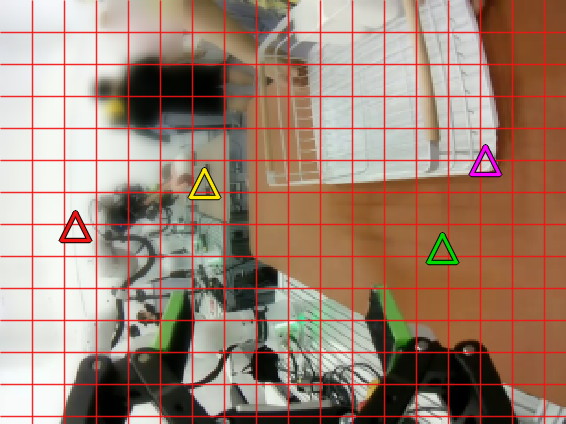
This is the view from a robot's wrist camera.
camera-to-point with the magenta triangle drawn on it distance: 1 ft.
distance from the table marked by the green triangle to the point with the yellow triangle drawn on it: 8 ft.
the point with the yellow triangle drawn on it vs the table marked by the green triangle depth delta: 7 ft.
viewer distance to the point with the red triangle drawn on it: 10 ft.
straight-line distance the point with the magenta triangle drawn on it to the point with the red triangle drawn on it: 13 ft.
